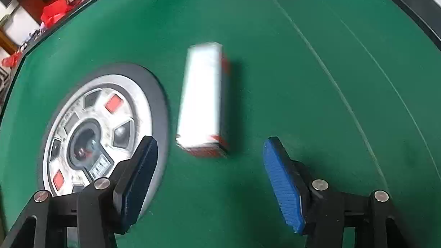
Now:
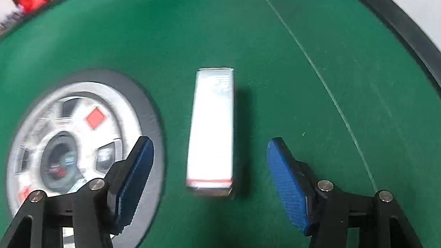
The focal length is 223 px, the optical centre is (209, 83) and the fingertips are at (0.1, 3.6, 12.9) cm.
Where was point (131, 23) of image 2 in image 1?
[140, 21]
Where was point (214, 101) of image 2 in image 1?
[204, 73]
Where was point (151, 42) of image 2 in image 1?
[158, 34]
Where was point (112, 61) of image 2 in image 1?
[125, 56]
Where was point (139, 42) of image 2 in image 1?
[148, 36]
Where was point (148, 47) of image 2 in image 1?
[156, 39]
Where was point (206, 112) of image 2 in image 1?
[197, 84]
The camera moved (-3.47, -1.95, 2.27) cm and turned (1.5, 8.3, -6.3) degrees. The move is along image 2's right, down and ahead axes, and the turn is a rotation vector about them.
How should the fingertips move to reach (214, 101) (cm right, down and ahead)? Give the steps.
Same point in image 1: (204, 73)
Lens distortion: small
Without the rotation = (204, 73) rotated by (-1.5, -8.3, 6.3) degrees = (172, 76)
Shift in x = 172 - 214 = -42 px
Pixels from centre = 172 - 209 = -37 px
Depth = (focal length * move right - pixels from centre * move ahead) / shift = (223 * (-3.47) - (-37) * 2.27) / (-42) = (-773.81 - (-83.99)) / (-42) = -689.82 / (-42) = 16.4 cm
Right of the camera = (x - centre x) * depth / focal length = (214 - 209) * 16.4 / 223 = 0.4 cm
Down from the camera = (y - centre y) * depth / focal length = (101 - 83) * 16.4 / 223 = 1.3 cm
Offset = (right, down, depth) - fingertips = (0.4, 1.3, 16.4) - (0.1, 3.6, 12.9) = (0.3, -2.3, 3.5) cm
Is that point where the fingertips would close? no
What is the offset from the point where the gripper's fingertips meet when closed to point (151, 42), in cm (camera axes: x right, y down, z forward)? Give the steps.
Same point in image 1: (158, 34)
Lens distortion: small
Without the rotation = (158, 34) rotated by (-1.5, -8.3, 6.3) degrees = (129, 31)
Shift in x = 129 - 151 = -22 px
Pixels from centre = 129 - 209 = -80 px
Depth = (focal length * move right - pixels from centre * move ahead) / shift = (223 * (-3.47) - (-80) * 2.27) / (-22) = (-773.81 - (-181.6)) / (-22) = -592.21 / (-22) = 26.9 cm
Right of the camera ~ -7.2 cm
Down from the camera ~ -5.1 cm
Offset = (right, down, depth) - fingertips = (-7.2, -5.1, 26.9) - (0.1, 3.6, 12.9) = (-7.3, -8.7, 14.0) cm
Is that point where the fingertips would close? no
